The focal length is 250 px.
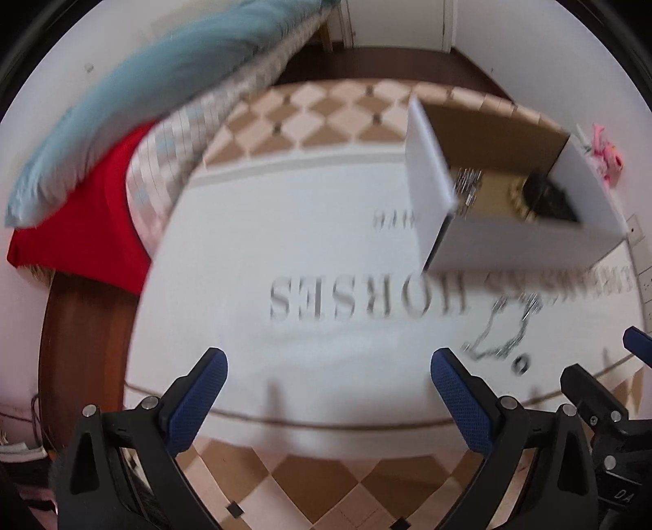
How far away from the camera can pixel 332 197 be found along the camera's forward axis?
208 mm

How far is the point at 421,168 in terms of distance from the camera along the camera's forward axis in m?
0.150

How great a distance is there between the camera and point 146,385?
0.163 m

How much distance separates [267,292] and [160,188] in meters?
0.231

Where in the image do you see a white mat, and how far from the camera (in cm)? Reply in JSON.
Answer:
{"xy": [326, 228], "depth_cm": 19.6}

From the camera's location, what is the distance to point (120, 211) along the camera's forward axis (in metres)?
0.255

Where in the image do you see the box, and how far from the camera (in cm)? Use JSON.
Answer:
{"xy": [431, 179], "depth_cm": 12.7}

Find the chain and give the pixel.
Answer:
(499, 330)

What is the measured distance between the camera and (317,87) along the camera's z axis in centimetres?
30.1

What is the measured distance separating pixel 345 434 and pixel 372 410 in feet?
0.078

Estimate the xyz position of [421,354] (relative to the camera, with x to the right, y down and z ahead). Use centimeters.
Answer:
(6.1, 5.1, 14.9)

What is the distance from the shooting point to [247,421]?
146mm

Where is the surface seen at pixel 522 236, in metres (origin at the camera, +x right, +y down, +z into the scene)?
(0.114, -0.024, 0.113)

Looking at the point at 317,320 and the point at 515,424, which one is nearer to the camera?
the point at 515,424

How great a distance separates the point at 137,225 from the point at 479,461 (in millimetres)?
450

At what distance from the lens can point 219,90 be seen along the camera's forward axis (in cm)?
34.4

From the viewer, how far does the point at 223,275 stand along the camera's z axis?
7.60 inches

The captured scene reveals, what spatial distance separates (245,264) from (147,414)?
0.487 ft

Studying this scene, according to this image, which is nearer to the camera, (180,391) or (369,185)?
(180,391)

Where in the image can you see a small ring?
(521,363)
